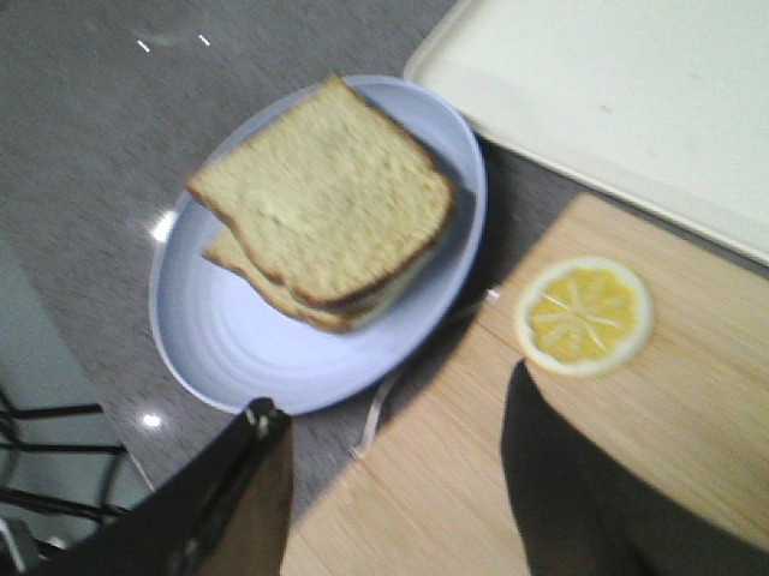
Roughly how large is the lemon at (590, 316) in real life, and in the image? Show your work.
Real size ≈ 5.8 cm
Endpoints: (516, 316), (651, 316)
Apparent size = 651 − 516 = 135 px
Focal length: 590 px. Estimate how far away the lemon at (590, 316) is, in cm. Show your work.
Depth = focal length × real size / apparent size = 590 × 5.8 / 135 = 25.3 cm
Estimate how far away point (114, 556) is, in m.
0.07
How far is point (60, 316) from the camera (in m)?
0.45
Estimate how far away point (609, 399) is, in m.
0.25
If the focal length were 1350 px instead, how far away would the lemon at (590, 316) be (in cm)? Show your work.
Depth = focal length × real size / apparent size = 1350 × 5.8 / 135 = 58.0 cm
